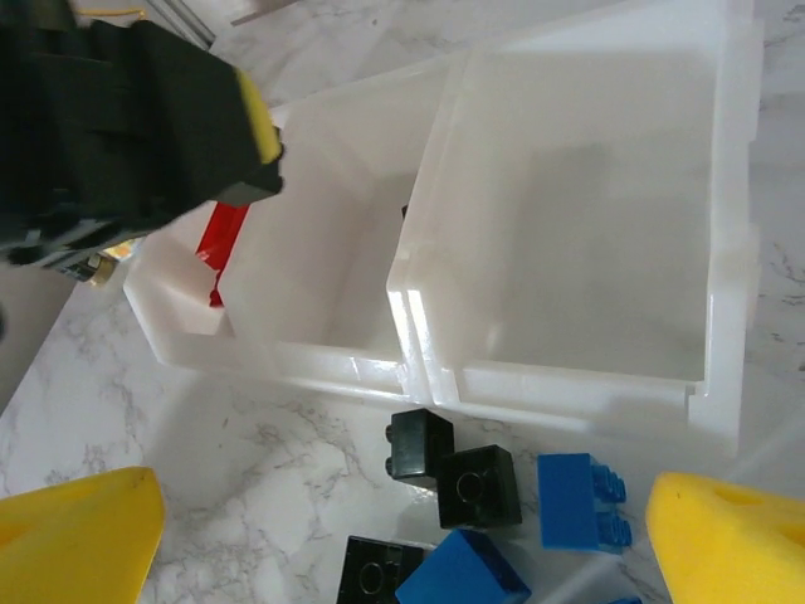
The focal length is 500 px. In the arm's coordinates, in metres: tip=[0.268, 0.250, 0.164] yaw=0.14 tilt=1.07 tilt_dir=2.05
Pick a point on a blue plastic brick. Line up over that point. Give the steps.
Blue plastic brick: at (580, 490)
Going straight down, the gripper lands at: (560, 547)
Error right in the image ~ 0.011 m
Error up in the image ~ 0.018 m
Image right, in the arm's axes = (cos(yaw), sin(yaw)) = (cos(0.14), sin(0.14)) = (0.990, 0.140)
Image up, in the arm's axes = (-sin(yaw), cos(yaw)) = (-0.140, 0.990)
Move = error right * image right + error up * image up = 0.011 * (0.990, 0.140) + 0.018 * (-0.140, 0.990) = (0.008, 0.019) m
New position = tip + move = (0.268, 0.250) + (0.008, 0.019) = (0.276, 0.269) m
Length of the move = sqrt(0.008**2 + 0.019**2) = 0.021 m
Lined up before moving (within 0.02 m)? 0.021 >= 0.02, so no
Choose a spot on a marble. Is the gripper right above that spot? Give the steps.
Marble: at (269, 471)
Going straight down, the gripper lands at: (560, 547)
Error right in the image ~ -0.187 m
Error up in the image ~ 0.055 m
Image right, in the arm's axes = (cos(yaw), sin(yaw)) = (cos(0.14), sin(0.14)) = (0.990, 0.140)
Image up, in the arm's axes = (-sin(yaw), cos(yaw)) = (-0.140, 0.990)
Move = error right * image right + error up * image up = -0.187 * (0.990, 0.140) + 0.055 * (-0.140, 0.990) = (-0.193, 0.028) m
New position = tip + move = (0.268, 0.250) + (-0.193, 0.028) = (0.075, 0.278) m
Length of the move = sqrt((-0.193)**2 + 0.028**2) = 0.195 m
Lined up (within 0.02 m)? 0.195 >= 0.02, so no
